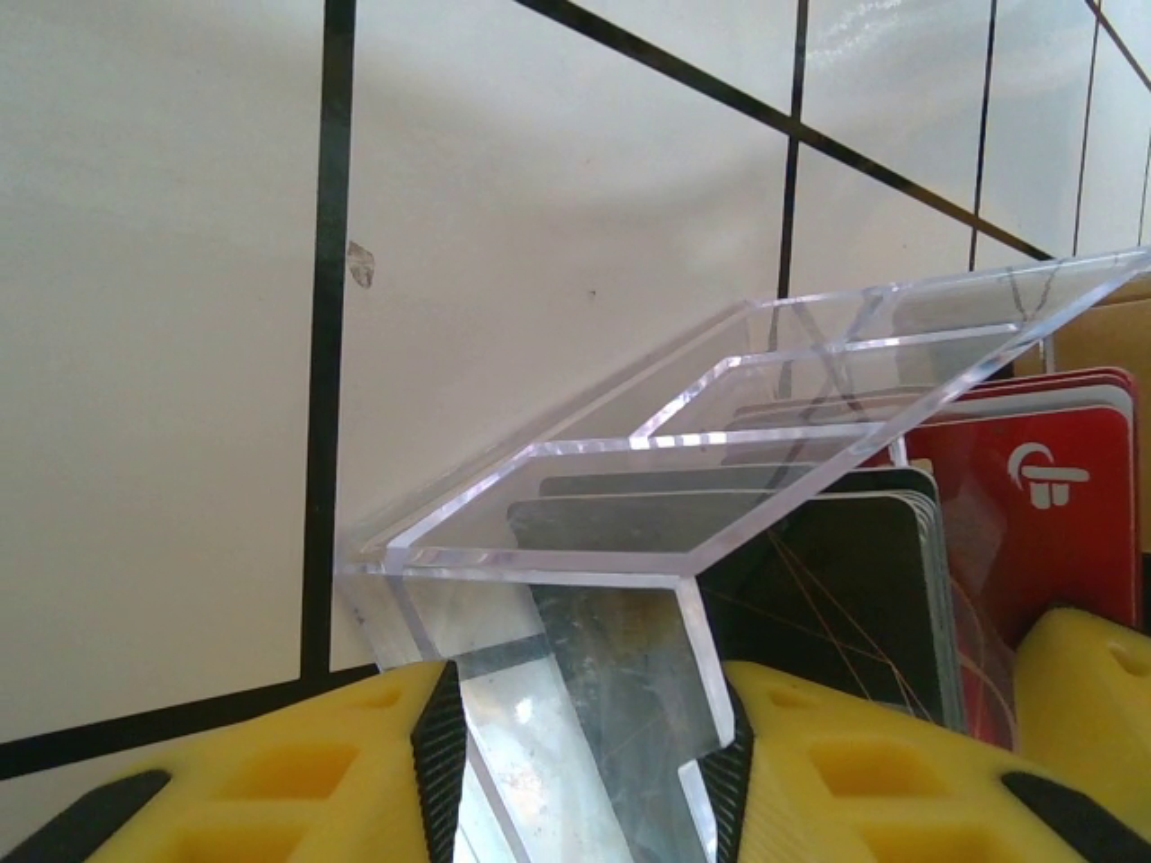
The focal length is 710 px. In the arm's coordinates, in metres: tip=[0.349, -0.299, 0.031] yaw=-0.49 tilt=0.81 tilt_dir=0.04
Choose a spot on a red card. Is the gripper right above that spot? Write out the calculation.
Red card: at (1054, 495)
Spot straight below the gripper: (582, 694)
Error right in the image ≈ 0.051 m
Error up in the image ≈ 0.026 m
Image right, in the arm's axes = (cos(yaw), sin(yaw)) = (cos(-0.49), sin(-0.49)) = (0.882, -0.471)
Image up, in the arm's axes = (-sin(yaw), cos(yaw)) = (0.471, 0.882)
Move = error right × image right + error up × image up = 0.051 × (0.882, -0.471) + 0.026 × (0.471, 0.882) = (0.057, -0.001) m
Target = tip + move = (0.349, -0.299) + (0.057, -0.001) = (0.406, -0.300) m
Length of the move = √(0.057² + (-0.001)²) = 0.057 m
Lined up (within 0.02 m)? 0.057 ≥ 0.02, so no
